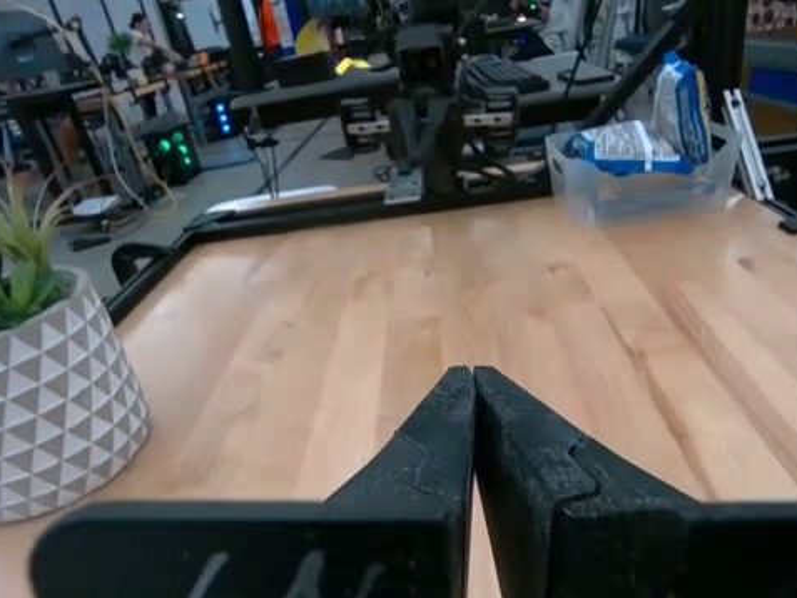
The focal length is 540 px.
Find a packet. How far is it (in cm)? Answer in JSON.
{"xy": [679, 111], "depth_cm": 58.2}
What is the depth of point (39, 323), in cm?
31.2
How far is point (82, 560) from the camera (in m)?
0.036
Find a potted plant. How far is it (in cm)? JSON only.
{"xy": [17, 411], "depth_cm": 31.2}
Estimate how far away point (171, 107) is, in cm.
511.8
